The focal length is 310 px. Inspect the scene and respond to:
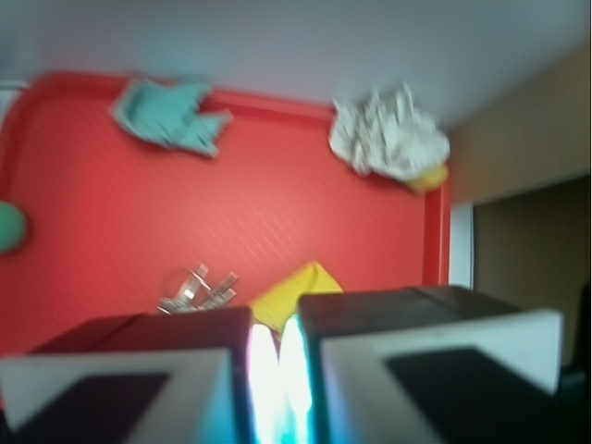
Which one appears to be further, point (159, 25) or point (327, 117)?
point (327, 117)

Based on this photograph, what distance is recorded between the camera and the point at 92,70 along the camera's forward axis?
245mm

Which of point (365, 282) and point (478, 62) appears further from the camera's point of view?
point (365, 282)

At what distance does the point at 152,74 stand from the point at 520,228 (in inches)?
13.04

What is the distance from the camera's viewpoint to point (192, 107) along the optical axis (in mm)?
257

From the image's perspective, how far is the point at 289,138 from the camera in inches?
11.00

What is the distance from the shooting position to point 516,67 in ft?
0.67

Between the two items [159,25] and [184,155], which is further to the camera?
[184,155]

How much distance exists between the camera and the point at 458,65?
8.40 inches

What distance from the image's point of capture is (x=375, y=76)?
0.781ft

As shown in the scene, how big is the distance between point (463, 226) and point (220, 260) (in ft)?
0.78

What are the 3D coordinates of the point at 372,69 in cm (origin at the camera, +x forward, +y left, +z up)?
(23.1, -7.0, 12.1)

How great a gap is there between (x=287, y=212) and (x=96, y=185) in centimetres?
16.1

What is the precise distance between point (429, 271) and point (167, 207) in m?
0.24

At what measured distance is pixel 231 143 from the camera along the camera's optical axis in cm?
27.0

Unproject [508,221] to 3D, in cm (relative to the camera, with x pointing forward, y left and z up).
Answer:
(24.9, -19.4, 0.4)

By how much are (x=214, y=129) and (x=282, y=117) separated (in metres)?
0.06

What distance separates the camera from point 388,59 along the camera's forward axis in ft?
0.72

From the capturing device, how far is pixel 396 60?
0.22 m

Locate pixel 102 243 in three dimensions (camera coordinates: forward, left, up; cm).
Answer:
(24.0, 14.4, -1.4)

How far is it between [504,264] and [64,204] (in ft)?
1.22
